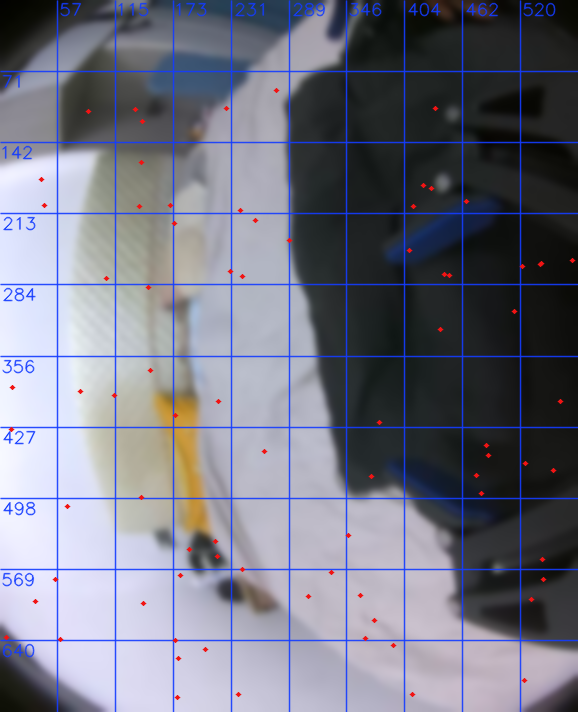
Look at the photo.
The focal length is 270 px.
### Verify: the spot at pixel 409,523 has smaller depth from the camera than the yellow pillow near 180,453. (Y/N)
Y

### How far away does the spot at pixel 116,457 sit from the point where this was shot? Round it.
85 cm

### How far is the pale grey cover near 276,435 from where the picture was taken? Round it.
49 cm

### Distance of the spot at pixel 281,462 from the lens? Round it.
49 cm

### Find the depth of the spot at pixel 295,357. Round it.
42 cm

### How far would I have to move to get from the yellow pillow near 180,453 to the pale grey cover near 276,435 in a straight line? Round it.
65 cm

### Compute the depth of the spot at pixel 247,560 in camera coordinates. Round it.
69 cm

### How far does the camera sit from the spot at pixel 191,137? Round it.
93 cm

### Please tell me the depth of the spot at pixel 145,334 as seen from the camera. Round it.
93 cm

